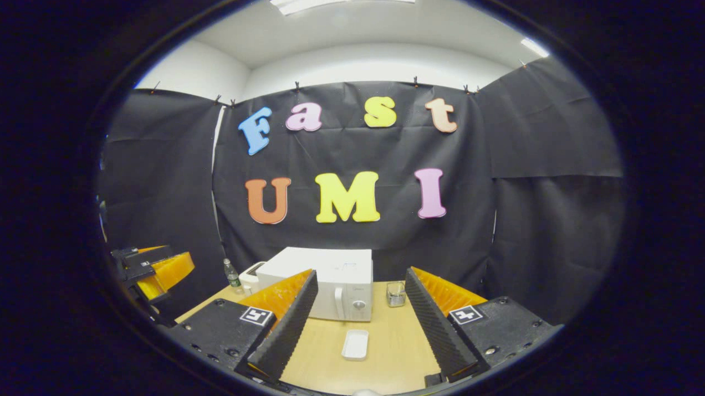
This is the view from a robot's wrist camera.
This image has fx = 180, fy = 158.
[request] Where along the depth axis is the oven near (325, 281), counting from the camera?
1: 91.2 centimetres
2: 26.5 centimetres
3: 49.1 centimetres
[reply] 3
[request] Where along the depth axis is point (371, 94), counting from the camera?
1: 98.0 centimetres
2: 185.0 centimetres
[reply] 1
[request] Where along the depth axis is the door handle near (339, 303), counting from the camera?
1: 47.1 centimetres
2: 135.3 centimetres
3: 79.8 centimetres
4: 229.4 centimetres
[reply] 1
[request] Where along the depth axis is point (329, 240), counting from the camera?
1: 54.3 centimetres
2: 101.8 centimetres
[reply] 2
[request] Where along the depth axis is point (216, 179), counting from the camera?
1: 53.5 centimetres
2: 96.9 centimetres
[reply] 2
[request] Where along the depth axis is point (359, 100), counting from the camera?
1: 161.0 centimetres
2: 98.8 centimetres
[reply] 2
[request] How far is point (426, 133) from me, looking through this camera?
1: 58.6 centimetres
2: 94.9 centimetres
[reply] 2
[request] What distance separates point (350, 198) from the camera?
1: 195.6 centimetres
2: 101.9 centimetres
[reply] 2
